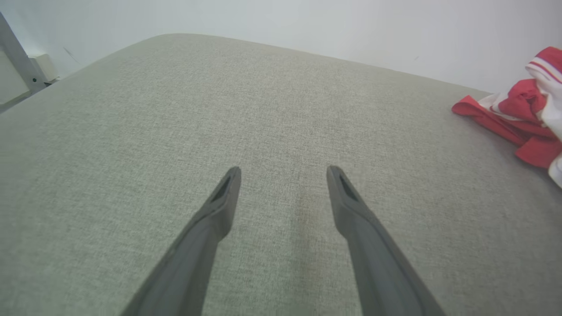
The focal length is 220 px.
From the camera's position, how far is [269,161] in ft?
0.591

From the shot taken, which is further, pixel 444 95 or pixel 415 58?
pixel 415 58

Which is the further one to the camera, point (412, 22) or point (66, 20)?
point (66, 20)

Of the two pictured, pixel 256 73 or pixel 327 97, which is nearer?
pixel 327 97

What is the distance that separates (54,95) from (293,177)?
281 millimetres

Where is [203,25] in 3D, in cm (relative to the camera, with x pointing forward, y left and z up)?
(55.5, 21.0, 38.2)

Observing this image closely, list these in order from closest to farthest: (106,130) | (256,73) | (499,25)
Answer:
1. (106,130)
2. (256,73)
3. (499,25)

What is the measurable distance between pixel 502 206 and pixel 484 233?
0.042 metres

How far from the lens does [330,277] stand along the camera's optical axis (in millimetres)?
135

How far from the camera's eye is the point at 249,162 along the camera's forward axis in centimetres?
17.8

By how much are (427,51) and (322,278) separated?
64.5 cm

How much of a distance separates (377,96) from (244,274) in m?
0.262

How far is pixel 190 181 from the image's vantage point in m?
0.162

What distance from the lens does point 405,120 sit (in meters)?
0.243

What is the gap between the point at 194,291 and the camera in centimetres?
6.1

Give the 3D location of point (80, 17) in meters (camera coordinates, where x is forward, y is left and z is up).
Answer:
(0.563, 0.578, 0.431)

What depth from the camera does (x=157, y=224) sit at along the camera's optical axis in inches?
5.58

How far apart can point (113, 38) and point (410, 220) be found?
85.0 cm

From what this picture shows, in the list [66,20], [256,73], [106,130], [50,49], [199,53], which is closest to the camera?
[106,130]

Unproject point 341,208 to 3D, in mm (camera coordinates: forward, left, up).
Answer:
(85, -24, -16)

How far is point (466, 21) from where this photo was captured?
47.4 cm

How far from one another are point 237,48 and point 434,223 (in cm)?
36.1

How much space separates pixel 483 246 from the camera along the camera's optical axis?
154 millimetres
